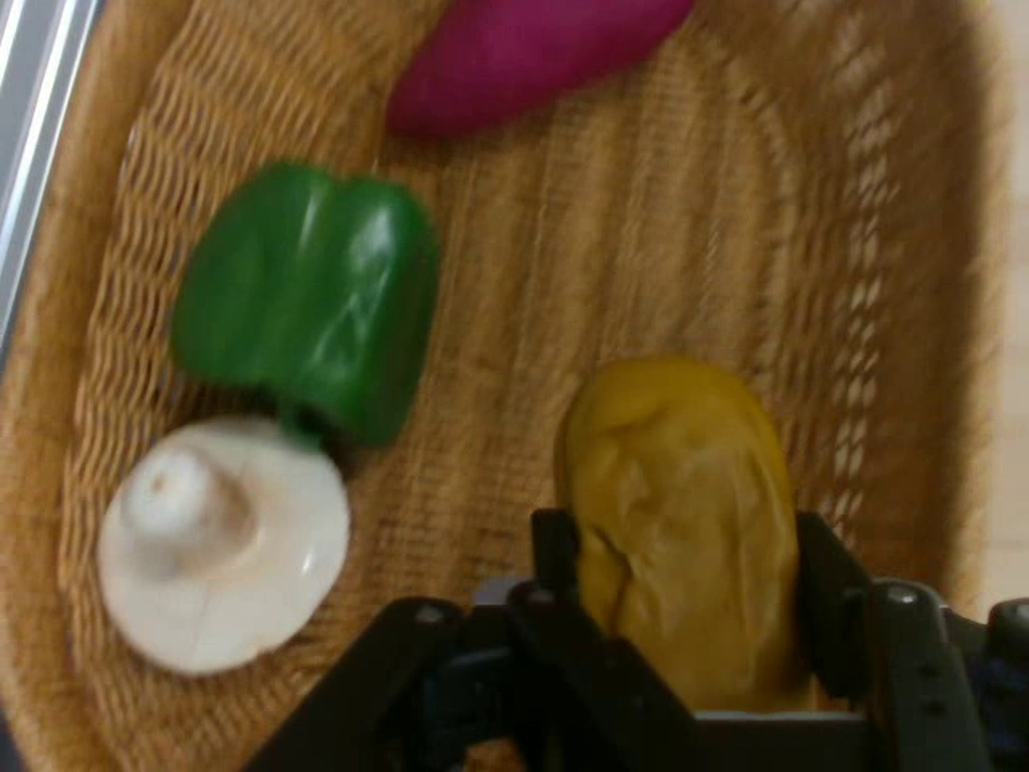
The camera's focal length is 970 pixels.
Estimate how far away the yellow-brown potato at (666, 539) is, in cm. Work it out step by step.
Physical size ≈ 3.6 cm
Edge pixels: (582, 548), (795, 526)
Size in the image = √((795 − 582)² + (548 − 526)²) = 214 px
Distance = focal length × physical size ÷ size in the image = 970 × 3.6 ÷ 214 = 16.3 cm
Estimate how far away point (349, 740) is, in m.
0.104
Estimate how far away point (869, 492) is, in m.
0.281
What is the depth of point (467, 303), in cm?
34.6
